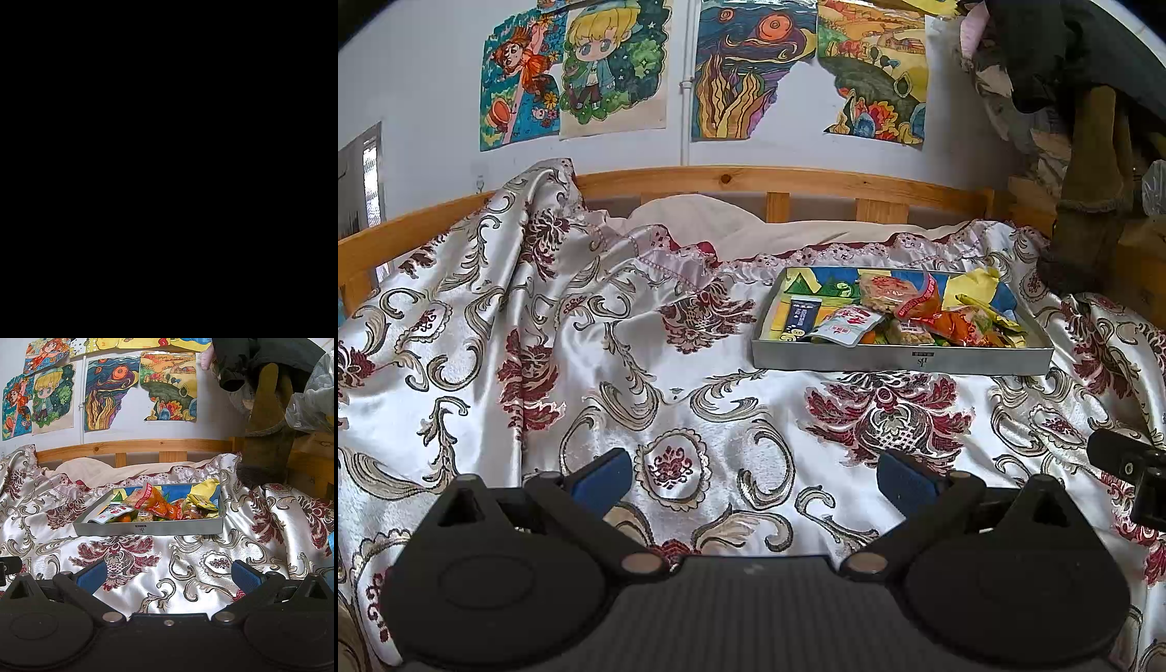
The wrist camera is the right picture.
* **the cream pillow near (695,220) or the silver satin bedspread near (555,373) in front:** silver satin bedspread
* **distance camera to the wooden bed rail near (778,178) (millimeters):** 708
* **straight-line distance the silver satin bedspread near (555,373) to the spot at (859,337) (millimeters):** 288
* **the spot at (511,360) z distance from camera (millimeters):** 313
* **additional distance the spot at (943,150) beyond the spot at (720,388) (millimeters):** 341
